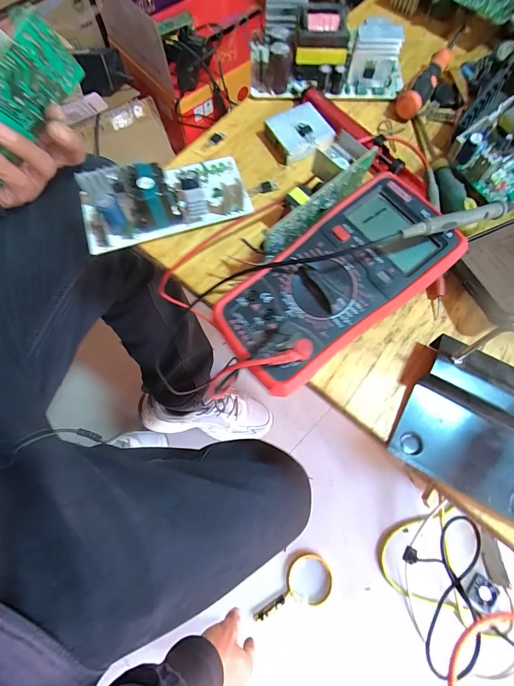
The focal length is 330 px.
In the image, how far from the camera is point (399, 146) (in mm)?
332

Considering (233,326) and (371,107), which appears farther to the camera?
(371,107)

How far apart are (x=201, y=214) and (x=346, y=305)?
0.157 m

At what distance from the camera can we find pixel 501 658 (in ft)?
2.076

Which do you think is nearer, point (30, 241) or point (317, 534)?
point (30, 241)

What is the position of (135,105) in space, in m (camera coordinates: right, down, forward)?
(-0.219, -0.426, 0.597)

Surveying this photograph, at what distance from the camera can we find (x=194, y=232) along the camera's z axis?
11.93 inches

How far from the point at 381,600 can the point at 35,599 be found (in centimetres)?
67.9

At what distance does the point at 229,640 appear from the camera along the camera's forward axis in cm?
44.5

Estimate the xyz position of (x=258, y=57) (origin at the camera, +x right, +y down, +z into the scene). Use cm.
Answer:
(0.1, -31.8, 37.1)

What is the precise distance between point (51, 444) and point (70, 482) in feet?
0.158

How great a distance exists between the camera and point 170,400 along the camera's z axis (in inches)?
24.43

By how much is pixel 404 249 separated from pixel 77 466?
0.370 meters

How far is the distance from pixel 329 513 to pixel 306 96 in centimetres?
73.3

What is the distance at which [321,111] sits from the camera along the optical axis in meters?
0.328

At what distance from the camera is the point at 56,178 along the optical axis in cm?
34.3

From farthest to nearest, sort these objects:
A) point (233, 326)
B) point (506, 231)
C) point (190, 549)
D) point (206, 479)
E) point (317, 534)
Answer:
point (317, 534) > point (206, 479) > point (190, 549) > point (506, 231) > point (233, 326)

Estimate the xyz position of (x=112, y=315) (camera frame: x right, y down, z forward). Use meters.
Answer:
(-0.215, -0.041, 0.493)

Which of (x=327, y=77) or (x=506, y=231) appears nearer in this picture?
(x=506, y=231)

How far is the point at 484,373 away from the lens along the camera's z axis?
9.37 inches

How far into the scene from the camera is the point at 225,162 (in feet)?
1.047

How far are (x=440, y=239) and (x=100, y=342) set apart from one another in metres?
0.769

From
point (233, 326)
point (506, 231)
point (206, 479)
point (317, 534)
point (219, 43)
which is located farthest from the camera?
point (219, 43)
